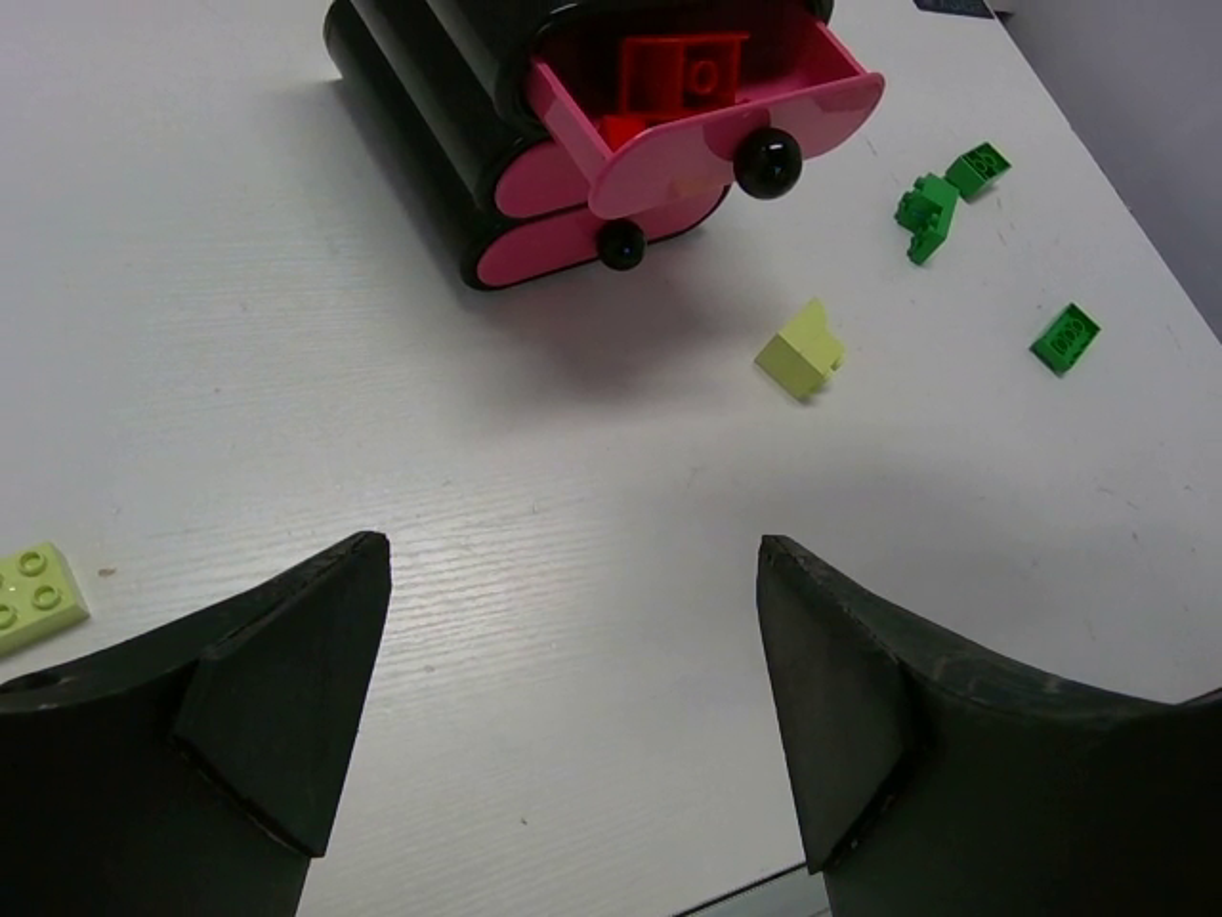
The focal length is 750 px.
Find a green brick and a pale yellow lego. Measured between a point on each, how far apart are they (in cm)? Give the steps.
Green brick: at (1062, 344), depth ≈ 57.1 cm
Pale yellow lego: at (804, 354), depth ≈ 46.1 cm
Gap in the image plane ≈ 23.2 cm
Depth gap = 57.1 - 46.1 = 11.0 cm
Distance = sqrt(gap in the image plane^2 + depth gap^2) = sqrt(23.2^2 + 11.0^2) = 25.7 cm
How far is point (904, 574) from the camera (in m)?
0.451
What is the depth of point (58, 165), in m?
0.405
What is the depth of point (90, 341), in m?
0.370
